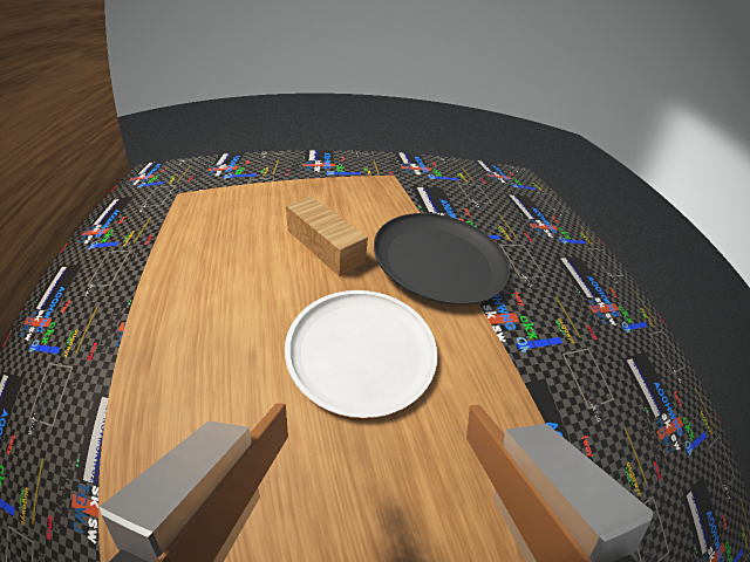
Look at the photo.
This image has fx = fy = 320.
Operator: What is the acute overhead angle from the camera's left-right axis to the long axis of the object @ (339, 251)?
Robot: roughly 47°
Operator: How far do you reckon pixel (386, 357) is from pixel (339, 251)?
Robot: roughly 12.0 cm
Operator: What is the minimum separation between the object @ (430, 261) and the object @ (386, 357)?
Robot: roughly 1.5 cm
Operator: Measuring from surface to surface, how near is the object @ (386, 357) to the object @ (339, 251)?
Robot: roughly 3.3 cm
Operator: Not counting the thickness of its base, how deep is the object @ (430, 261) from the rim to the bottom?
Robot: roughly 1.5 cm
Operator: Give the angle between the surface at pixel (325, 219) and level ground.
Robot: roughly 0°
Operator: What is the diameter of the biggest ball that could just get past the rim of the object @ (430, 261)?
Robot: roughly 16.6 cm
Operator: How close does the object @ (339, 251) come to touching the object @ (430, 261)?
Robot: roughly 0.9 cm
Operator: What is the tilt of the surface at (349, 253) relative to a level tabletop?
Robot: roughly 89°
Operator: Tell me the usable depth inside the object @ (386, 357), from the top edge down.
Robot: roughly 0.9 cm
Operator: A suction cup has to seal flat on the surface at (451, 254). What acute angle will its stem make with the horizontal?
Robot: roughly 90°
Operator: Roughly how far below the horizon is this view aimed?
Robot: roughly 44°
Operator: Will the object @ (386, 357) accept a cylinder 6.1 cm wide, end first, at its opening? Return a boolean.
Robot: true
